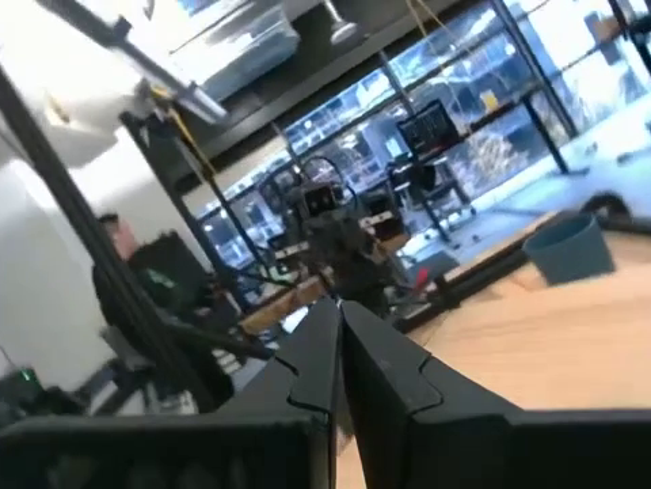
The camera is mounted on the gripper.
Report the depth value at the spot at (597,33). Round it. about 4.3 m
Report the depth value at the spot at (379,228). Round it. about 0.6 m
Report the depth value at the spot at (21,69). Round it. about 3.1 m
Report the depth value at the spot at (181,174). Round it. about 4.8 m
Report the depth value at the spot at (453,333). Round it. about 0.3 m
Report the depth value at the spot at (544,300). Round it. about 0.3 m
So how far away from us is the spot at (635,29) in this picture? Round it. about 3.9 m
